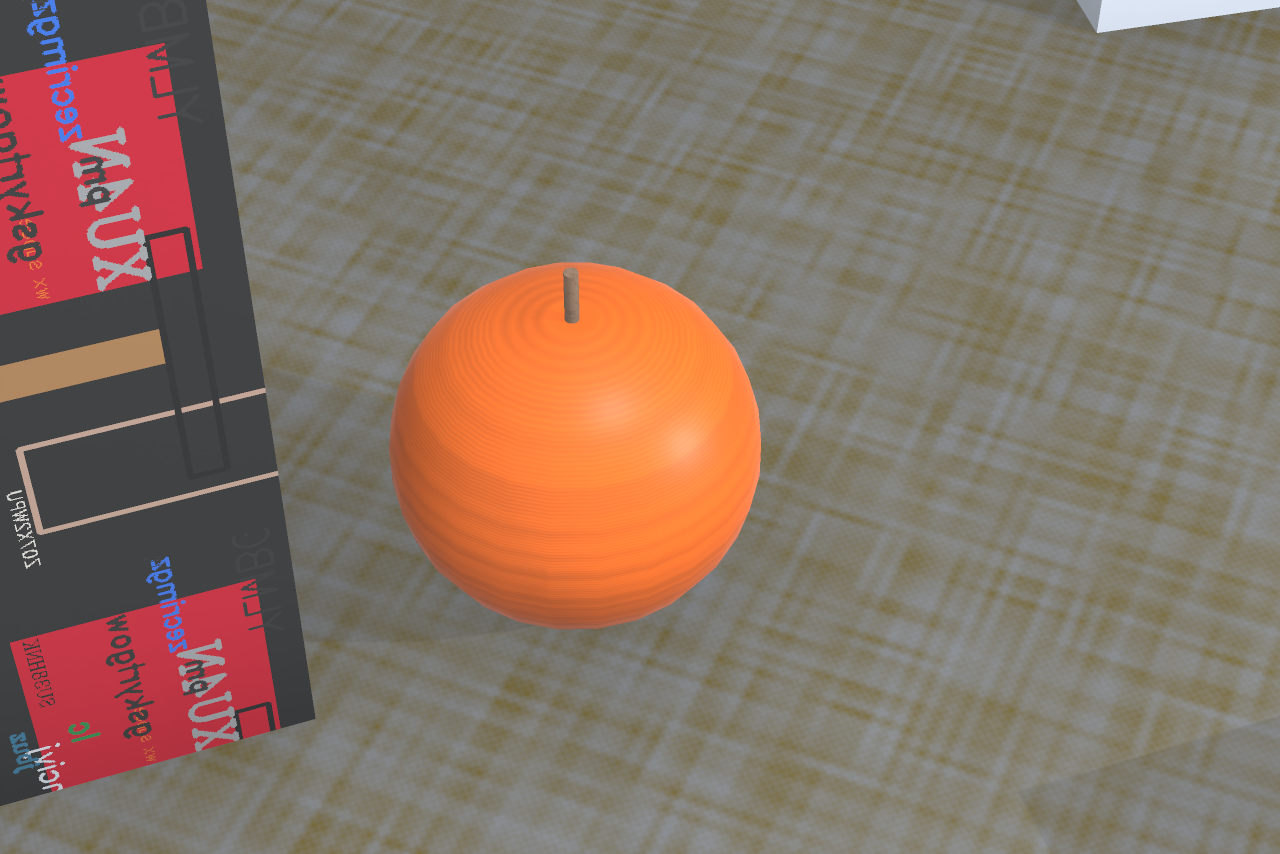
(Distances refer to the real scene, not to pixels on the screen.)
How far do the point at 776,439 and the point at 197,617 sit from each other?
5.01 inches

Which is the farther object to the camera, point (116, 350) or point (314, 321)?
point (314, 321)

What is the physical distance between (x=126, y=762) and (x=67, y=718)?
17 mm

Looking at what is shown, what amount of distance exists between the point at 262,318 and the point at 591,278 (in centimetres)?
10.5

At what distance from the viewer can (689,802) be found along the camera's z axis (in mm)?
408

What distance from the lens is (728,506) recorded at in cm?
40.9

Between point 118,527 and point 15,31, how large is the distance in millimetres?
92

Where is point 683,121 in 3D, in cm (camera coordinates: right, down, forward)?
(1.0, -6.8, 53.9)

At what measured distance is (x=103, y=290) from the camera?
34.1 cm

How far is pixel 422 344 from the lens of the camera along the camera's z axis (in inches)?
16.49

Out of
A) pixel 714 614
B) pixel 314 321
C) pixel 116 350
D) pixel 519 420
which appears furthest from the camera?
pixel 314 321

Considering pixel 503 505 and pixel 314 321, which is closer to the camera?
pixel 503 505

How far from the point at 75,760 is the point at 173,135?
0.127 metres

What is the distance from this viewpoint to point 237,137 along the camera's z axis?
0.535 metres

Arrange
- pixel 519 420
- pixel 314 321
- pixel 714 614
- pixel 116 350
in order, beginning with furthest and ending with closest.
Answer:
pixel 314 321, pixel 714 614, pixel 519 420, pixel 116 350

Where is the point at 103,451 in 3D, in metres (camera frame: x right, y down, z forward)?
(-0.080, 0.004, 0.361)

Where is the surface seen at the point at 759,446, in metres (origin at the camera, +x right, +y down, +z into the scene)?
(0.021, 0.003, 0.419)

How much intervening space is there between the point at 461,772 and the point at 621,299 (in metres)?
0.084

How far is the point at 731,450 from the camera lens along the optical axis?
40.7cm

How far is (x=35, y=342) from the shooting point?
343 mm

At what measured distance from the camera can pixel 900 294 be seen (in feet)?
1.634

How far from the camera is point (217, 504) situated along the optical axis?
0.376 m

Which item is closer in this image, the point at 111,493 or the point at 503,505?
the point at 111,493
